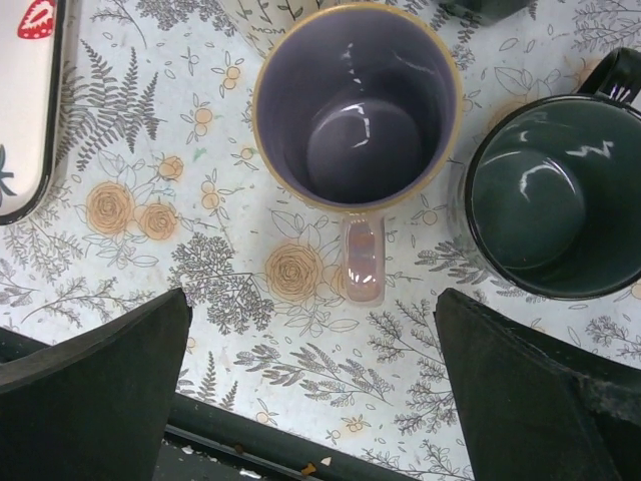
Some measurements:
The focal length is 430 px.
<question>To approach the mug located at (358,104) from the side facing the handle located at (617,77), do I come in from the left or right, in the camera view?</question>
<answer>Right.</answer>
<question>Sweeping your eyes left to right across the picture, which one do you see second, the mug or the handle?</question>
<answer>The handle.</answer>
